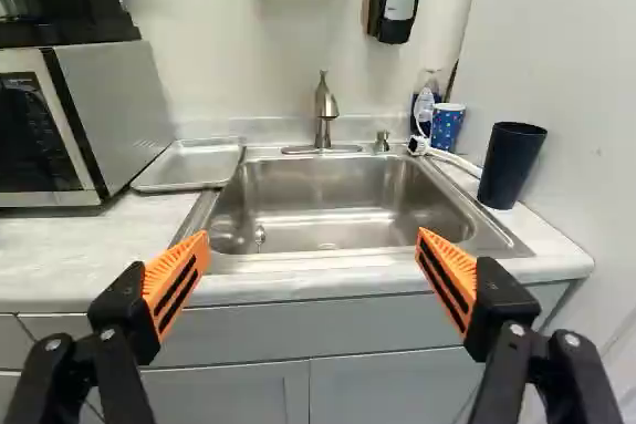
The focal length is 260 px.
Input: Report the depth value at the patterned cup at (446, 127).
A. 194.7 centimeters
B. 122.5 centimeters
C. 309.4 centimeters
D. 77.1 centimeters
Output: D. 77.1 centimeters
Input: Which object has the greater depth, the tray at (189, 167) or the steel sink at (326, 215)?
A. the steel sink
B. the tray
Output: A. the steel sink
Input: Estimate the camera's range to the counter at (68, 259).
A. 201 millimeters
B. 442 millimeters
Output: B. 442 millimeters
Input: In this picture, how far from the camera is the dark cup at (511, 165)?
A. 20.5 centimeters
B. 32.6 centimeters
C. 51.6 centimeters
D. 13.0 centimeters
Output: C. 51.6 centimeters
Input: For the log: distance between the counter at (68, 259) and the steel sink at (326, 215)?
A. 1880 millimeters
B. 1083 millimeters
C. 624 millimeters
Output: C. 624 millimeters
